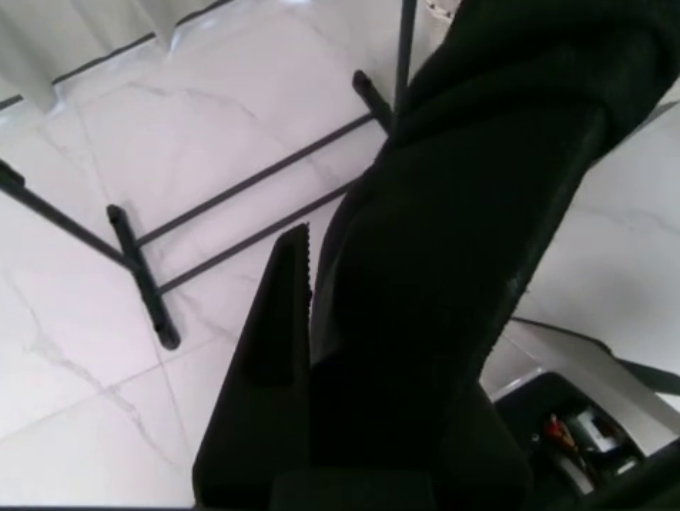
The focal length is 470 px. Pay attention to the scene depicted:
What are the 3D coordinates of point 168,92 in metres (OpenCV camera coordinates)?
(-0.480, -0.457, 1.249)

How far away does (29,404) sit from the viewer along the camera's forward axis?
3.224ft

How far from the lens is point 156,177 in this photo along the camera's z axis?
3.816 ft

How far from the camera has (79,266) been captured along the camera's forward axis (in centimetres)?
108.9

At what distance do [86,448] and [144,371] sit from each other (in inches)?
7.99

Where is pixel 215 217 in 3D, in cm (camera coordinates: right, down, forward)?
(-30.9, -9.3, 112.0)

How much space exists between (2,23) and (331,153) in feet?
2.876

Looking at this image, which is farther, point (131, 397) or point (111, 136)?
point (111, 136)

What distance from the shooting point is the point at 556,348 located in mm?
756

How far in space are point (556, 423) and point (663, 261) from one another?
18.49 inches

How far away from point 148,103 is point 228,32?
12.34 inches

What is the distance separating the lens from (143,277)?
3.414ft

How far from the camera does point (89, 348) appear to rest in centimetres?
102.0

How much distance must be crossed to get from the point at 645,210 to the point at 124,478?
1.278m

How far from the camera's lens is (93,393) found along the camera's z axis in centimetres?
98.8

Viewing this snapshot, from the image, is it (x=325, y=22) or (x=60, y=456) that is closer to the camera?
(x=60, y=456)

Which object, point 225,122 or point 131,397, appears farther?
point 225,122

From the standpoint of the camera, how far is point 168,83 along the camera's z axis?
4.126ft

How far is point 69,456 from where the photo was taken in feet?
3.104

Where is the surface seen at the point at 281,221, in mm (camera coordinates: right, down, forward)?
(-143, -79, 1100)

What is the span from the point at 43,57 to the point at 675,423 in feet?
5.222
